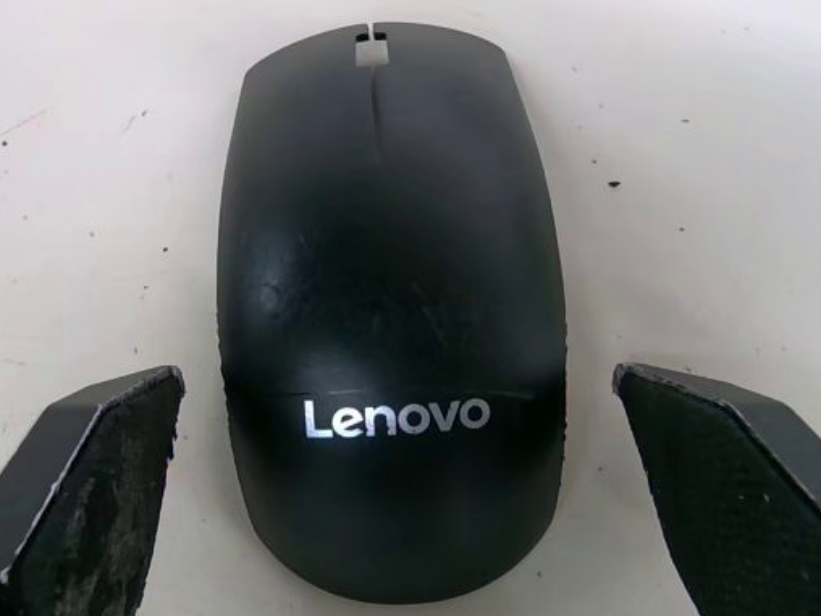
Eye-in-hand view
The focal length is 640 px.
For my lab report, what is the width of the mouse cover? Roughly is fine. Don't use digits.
Fifty-four millimetres
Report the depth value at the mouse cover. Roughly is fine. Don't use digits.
Ninety-two millimetres
